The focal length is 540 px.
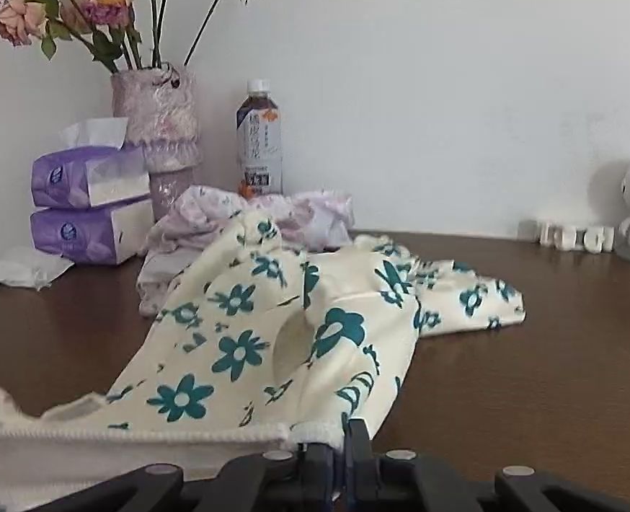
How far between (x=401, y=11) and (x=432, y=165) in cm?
22.1

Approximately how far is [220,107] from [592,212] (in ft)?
1.839

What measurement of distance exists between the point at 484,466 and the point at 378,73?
578 millimetres

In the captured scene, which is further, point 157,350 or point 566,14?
point 566,14

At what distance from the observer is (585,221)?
0.685 metres

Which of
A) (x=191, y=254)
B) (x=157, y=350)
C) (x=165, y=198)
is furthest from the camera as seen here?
(x=165, y=198)

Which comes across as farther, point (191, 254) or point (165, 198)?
point (165, 198)

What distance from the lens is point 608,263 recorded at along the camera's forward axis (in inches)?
23.61

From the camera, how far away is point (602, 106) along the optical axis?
2.085 feet

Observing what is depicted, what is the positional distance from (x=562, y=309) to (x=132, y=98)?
598 mm

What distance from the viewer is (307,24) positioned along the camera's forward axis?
72.0 centimetres

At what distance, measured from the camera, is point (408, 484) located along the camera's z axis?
0.091 meters

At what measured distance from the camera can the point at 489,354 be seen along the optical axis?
1.304ft

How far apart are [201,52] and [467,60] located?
15.36 inches

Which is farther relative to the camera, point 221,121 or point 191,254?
point 221,121

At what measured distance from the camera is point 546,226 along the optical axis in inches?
26.31

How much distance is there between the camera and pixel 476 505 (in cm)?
7.4

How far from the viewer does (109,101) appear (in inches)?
33.15

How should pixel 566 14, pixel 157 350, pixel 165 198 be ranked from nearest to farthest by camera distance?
1. pixel 157 350
2. pixel 566 14
3. pixel 165 198

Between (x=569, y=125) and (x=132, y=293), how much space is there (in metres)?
0.586

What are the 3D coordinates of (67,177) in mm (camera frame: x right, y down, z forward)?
(-300, -99, 604)

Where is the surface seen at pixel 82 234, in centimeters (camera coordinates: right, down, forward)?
(-28.7, -3.0, 62.4)

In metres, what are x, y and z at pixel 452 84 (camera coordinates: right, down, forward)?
(0.182, -0.234, 0.690)
